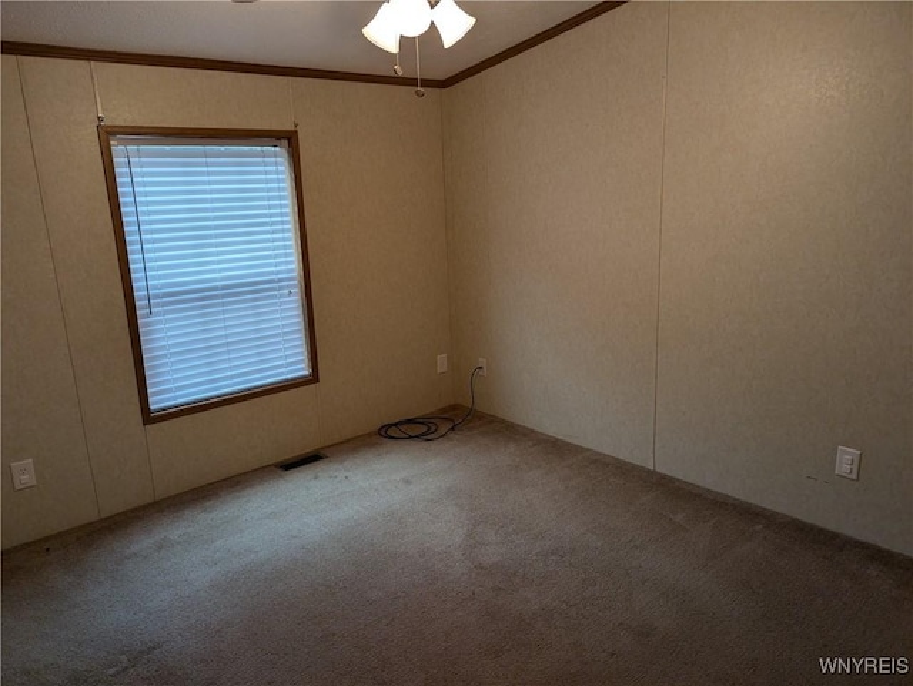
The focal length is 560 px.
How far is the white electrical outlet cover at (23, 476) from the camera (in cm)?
258.8
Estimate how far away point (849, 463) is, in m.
2.28
